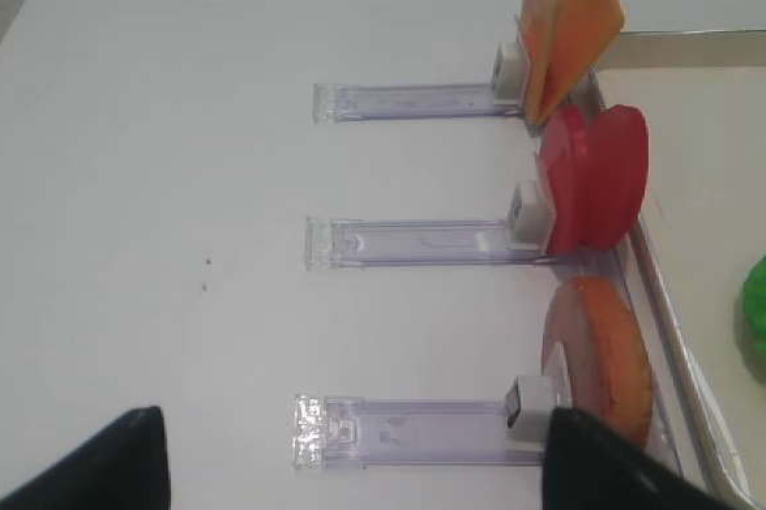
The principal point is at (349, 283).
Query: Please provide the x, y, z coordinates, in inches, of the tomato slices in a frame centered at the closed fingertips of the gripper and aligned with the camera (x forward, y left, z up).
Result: (8.6, -5.1, 3.3)
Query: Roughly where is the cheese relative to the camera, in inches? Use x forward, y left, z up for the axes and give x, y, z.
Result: (16.5, -5.6, 6.2)
